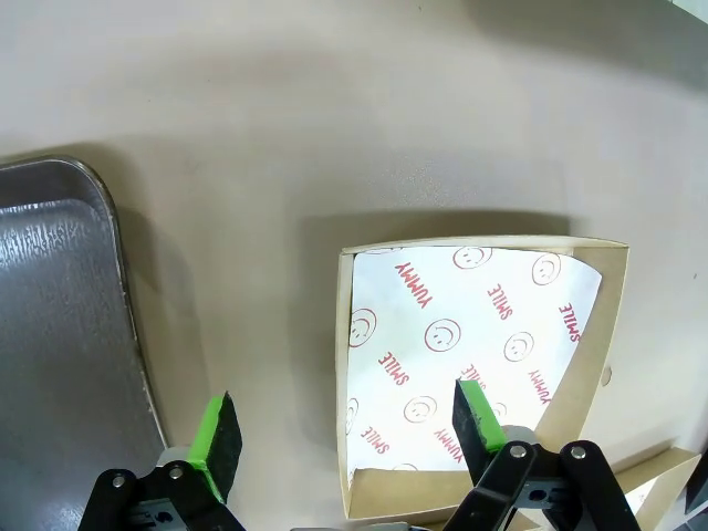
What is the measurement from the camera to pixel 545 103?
0.520ft

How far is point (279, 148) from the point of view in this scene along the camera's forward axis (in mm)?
153

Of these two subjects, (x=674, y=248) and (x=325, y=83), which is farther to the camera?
(x=674, y=248)

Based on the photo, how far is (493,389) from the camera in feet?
0.660

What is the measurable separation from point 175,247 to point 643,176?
0.239m

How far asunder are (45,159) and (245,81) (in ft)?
0.280

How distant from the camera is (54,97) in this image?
13.1cm

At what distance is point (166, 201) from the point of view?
152 millimetres

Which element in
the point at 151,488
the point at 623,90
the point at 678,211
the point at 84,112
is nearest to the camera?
the point at 151,488

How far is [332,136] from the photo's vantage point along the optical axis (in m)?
0.154

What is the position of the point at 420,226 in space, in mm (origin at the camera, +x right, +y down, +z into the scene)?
(29, -19, 169)

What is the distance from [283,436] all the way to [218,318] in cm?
7.3

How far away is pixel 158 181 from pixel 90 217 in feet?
0.118

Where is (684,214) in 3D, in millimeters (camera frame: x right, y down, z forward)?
(205, -35, 186)

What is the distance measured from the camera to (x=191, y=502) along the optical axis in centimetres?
7.8

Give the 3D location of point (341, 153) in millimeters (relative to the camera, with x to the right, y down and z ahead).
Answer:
(-5, -47, 156)

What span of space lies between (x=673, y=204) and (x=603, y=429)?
0.160m

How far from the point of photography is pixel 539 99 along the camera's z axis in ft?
0.517

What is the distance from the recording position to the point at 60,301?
0.506 ft

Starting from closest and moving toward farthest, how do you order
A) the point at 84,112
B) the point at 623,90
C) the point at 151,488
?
the point at 151,488, the point at 84,112, the point at 623,90

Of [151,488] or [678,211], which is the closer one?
[151,488]

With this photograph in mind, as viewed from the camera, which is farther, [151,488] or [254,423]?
[254,423]

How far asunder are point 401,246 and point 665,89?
18.7 cm
